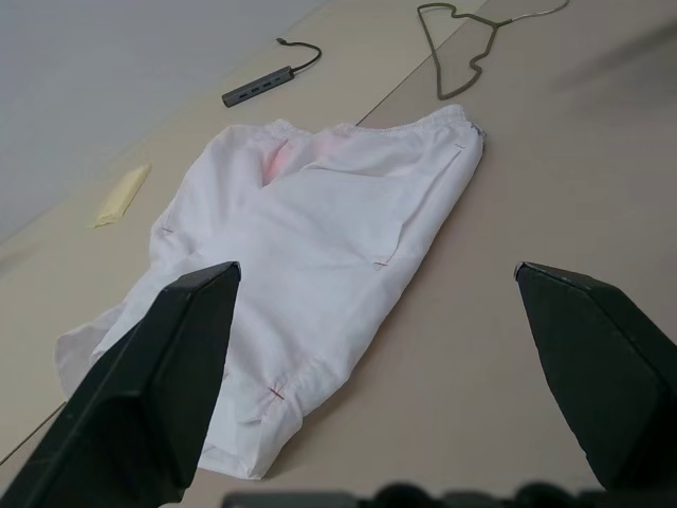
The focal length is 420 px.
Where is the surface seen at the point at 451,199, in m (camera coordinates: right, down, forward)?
(0.083, -0.040, 0.304)

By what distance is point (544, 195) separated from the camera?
0.281m

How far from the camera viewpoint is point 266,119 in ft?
1.807

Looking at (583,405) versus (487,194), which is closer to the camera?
(583,405)

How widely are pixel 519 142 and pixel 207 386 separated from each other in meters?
0.328

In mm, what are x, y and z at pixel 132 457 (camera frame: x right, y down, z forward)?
(-31, 30, 61)

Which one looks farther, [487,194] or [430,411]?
[487,194]

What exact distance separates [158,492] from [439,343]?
18.5cm

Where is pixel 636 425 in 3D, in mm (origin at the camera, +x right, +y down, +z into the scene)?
(46, 27, 64)

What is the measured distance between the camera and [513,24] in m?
0.491

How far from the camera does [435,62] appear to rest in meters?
0.488

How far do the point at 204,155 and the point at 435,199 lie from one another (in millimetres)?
258

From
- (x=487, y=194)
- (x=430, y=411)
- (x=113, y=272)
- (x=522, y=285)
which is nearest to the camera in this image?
(x=522, y=285)

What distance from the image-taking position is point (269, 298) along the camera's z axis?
0.282 m

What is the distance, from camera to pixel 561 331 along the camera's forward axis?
0.278 feet

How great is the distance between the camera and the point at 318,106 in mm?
520

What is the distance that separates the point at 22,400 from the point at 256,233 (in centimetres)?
23.5

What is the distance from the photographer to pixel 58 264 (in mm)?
478

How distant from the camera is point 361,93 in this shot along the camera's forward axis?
1.652ft

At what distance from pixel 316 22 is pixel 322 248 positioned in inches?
24.44

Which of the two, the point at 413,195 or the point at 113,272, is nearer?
the point at 413,195

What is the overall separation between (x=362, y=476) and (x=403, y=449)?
0.078 feet

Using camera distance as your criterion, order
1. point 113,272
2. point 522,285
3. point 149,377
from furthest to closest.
1. point 113,272
2. point 522,285
3. point 149,377
